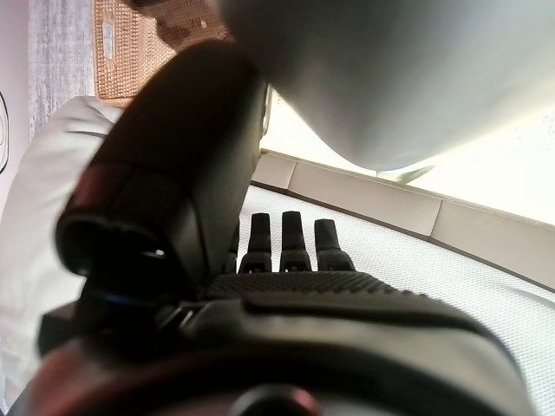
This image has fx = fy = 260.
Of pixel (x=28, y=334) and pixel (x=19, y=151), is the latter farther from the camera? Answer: Yes.
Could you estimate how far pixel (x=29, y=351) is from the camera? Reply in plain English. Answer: From the look of it, pixel (x=29, y=351) is 43.6 cm from the camera.
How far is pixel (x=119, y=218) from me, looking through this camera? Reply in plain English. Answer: Measured from the camera, pixel (x=119, y=218) is 4.6 cm away.
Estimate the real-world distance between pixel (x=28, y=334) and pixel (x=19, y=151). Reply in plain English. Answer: The distance separating pixel (x=28, y=334) and pixel (x=19, y=151) is roughly 121.9 cm.
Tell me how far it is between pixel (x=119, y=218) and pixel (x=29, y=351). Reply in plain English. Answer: The real-world distance between pixel (x=119, y=218) and pixel (x=29, y=351) is approximately 58.1 cm.
